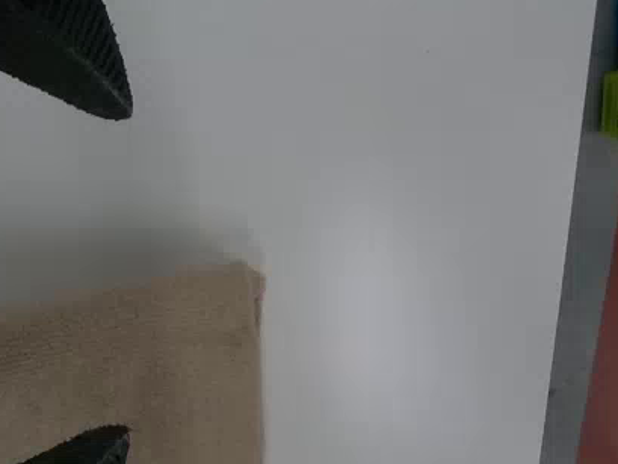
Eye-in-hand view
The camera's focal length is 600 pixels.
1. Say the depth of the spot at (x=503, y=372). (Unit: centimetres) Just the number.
52.2
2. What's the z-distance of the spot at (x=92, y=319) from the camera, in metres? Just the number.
0.275
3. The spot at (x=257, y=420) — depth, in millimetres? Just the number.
332
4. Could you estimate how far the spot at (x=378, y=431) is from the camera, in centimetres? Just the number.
45.1
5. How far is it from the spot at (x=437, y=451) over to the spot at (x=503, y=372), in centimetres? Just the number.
9.4
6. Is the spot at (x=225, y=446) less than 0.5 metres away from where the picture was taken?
yes
